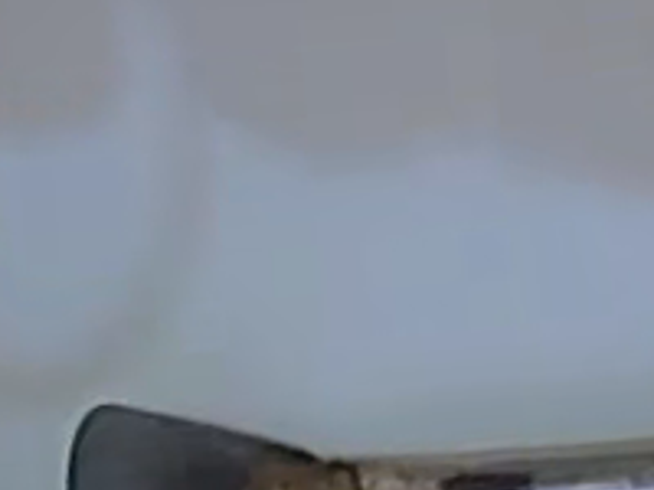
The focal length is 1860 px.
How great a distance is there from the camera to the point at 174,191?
41.6 cm

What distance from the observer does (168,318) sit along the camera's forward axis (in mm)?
408

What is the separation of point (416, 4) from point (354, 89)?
0.082 feet

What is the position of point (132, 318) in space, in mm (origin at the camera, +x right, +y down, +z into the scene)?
(-42, 16, 408)

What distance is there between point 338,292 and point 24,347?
69 mm

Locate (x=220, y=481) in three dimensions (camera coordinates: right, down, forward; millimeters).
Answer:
(-22, 50, 391)

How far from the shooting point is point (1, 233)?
0.413 meters

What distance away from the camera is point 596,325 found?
40.6 centimetres

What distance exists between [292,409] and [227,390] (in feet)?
0.048

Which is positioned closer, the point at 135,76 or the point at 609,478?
the point at 609,478

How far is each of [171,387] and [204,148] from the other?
55 millimetres

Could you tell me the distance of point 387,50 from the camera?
0.424 meters

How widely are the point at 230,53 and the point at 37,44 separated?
4.4cm

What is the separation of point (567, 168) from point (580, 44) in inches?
1.19

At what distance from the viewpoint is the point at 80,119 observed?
0.421 meters

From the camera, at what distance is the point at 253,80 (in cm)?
42.3

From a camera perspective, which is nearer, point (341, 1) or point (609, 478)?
point (609, 478)

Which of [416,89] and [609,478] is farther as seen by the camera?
[416,89]

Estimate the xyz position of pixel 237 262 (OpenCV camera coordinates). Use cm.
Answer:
(-2.0, 0.4, 41.1)

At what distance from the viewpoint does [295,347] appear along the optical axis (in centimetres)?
40.7

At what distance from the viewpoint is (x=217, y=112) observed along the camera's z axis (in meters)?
0.421
